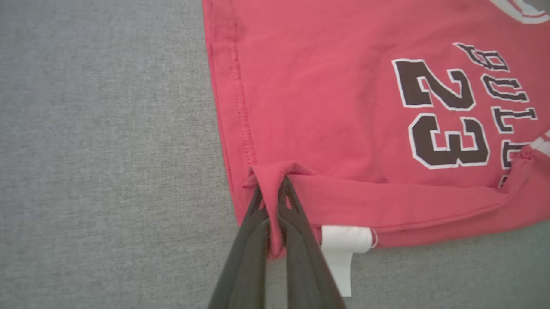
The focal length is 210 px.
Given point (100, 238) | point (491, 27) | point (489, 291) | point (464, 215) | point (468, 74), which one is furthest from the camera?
point (491, 27)

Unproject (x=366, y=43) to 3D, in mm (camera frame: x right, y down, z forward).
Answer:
(72, -95, 162)

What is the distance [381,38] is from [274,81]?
0.102 meters

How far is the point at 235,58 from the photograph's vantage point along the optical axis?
142 millimetres

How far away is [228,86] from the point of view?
5.37 inches

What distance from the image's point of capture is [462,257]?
0.490 ft

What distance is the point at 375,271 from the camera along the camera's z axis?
5.28 inches

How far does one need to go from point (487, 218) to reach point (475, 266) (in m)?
0.042

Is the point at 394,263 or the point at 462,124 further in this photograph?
the point at 462,124

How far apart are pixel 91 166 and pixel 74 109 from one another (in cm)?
3.8

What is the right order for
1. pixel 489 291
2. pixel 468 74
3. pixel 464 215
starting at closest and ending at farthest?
pixel 464 215 < pixel 489 291 < pixel 468 74

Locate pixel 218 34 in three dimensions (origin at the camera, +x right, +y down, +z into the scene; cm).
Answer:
(-3.9, -9.0, 14.4)

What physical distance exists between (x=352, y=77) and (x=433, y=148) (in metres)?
0.080

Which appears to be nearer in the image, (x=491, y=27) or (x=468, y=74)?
(x=468, y=74)

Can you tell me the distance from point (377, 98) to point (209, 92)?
0.120 meters

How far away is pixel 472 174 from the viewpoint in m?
0.157

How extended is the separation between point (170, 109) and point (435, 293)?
218 mm

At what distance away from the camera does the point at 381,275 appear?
13.4 cm

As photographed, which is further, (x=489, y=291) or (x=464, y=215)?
(x=489, y=291)

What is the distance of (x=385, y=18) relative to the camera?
17.6 cm

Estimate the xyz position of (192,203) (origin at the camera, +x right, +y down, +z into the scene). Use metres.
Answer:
(-0.047, 0.023, 0.120)

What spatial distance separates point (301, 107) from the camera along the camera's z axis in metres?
0.140

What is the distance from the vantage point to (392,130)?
0.493 feet
